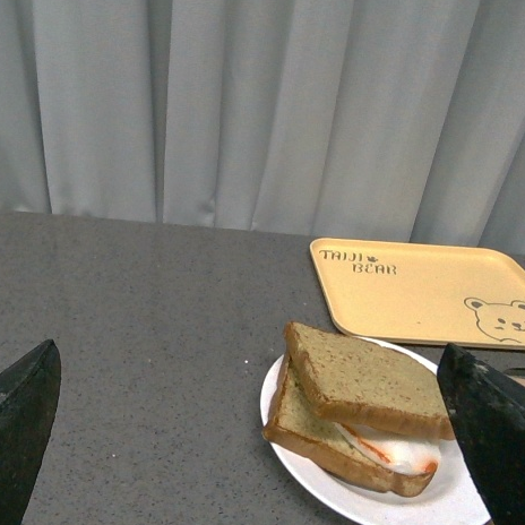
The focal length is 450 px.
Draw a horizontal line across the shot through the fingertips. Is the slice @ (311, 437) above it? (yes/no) No.
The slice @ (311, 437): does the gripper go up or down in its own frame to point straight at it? Down.
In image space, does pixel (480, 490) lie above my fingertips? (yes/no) No.
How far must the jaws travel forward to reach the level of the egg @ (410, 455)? 15.4 centimetres.
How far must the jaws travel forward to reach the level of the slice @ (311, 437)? 16.3 centimetres.
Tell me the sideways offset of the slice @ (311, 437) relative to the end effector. 7.5 centimetres right.
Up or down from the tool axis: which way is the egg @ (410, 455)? Down.
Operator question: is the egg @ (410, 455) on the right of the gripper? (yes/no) Yes.
